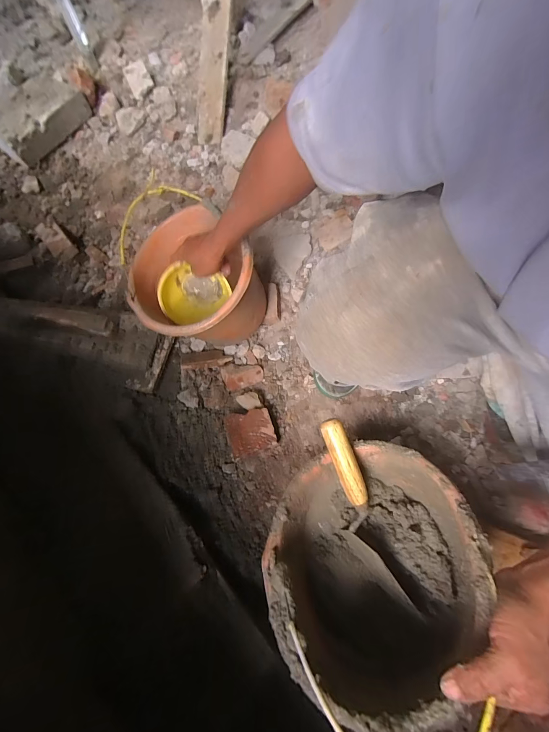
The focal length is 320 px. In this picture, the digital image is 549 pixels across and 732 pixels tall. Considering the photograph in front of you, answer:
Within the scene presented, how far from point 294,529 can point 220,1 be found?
1.260 meters

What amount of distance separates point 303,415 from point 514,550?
0.393 m

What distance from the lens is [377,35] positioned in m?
0.186

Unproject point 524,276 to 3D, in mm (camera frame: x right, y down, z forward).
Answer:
(173, -62, 221)

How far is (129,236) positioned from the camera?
0.825 m

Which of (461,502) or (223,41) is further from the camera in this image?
(223,41)

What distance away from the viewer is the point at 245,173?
0.396 metres

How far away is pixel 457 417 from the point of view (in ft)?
1.991

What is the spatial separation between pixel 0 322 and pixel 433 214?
0.869 meters

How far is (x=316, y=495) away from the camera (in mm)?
488

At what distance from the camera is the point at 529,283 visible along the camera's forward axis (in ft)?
0.728

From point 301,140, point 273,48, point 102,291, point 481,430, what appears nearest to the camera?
point 301,140

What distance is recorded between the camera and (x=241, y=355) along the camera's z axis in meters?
0.716

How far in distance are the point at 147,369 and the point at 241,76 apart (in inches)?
36.79

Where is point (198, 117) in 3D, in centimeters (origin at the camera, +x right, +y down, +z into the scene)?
(-21.8, -71.1, 91.7)

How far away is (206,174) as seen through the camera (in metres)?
0.909

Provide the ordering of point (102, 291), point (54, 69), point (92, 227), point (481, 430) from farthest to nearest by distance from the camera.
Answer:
point (54, 69) > point (92, 227) > point (102, 291) > point (481, 430)

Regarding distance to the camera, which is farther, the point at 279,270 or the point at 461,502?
the point at 279,270

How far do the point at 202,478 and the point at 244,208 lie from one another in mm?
472

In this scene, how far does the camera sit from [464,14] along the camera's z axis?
0.442 ft

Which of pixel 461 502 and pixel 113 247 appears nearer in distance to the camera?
pixel 461 502

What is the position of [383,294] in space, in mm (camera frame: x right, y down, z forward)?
(84, -55, 246)

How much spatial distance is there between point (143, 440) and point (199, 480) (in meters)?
0.140
